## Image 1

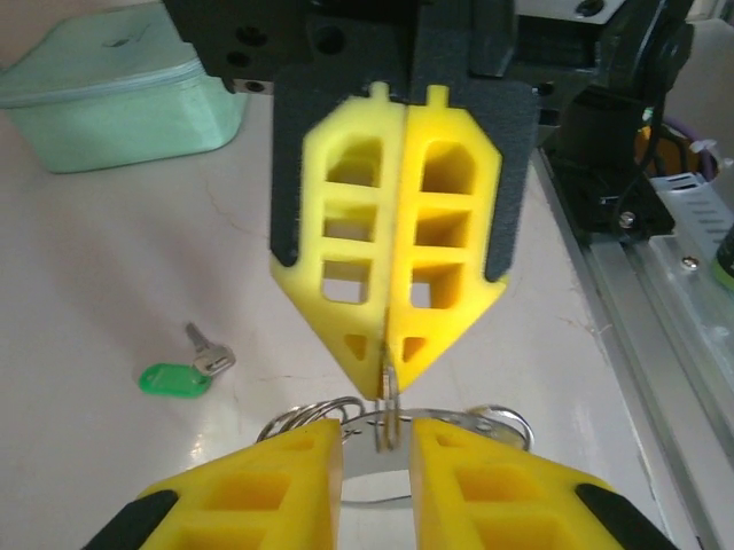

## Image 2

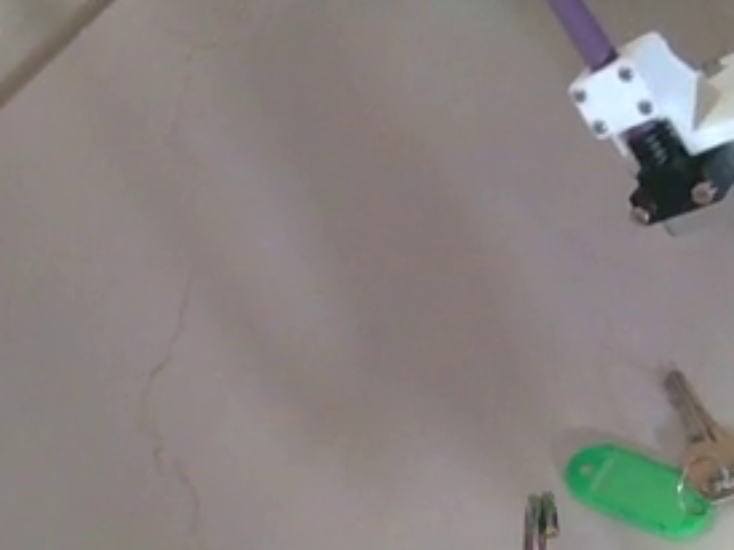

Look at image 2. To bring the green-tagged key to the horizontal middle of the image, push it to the left.
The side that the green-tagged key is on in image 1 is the left.
